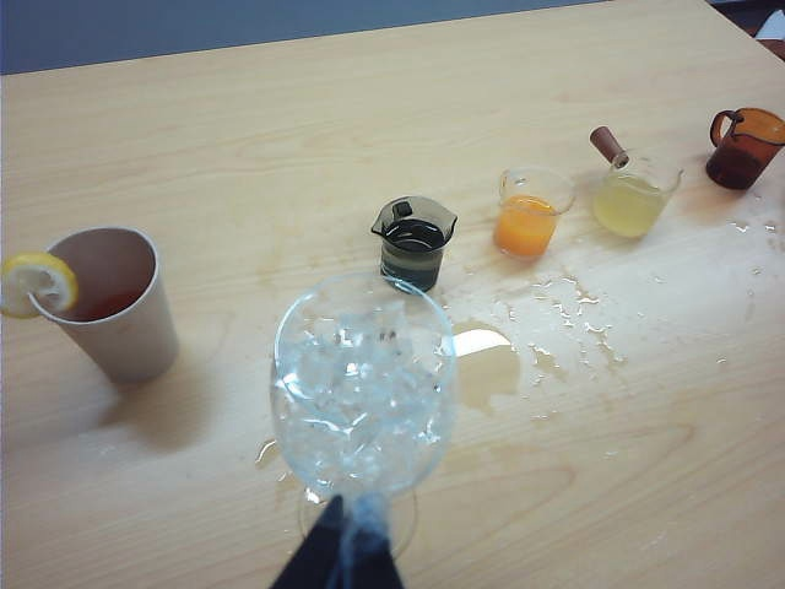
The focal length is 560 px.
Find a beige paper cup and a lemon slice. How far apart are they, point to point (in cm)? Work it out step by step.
Beige paper cup: at (118, 322), depth ~ 32.6 cm
Lemon slice: at (42, 275), depth ~ 32.7 cm
Offset across the image ~ 5.2 cm
Depth offset = 32.7 - 32.6 = 0.1 cm
Straight-line distance = sqrt(offset across the image**2 + depth offset**2) = sqrt(5.2**2 + 0.1**2) = 5.2 cm
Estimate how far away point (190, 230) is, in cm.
48.5
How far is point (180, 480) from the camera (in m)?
0.359
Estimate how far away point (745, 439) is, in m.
0.408
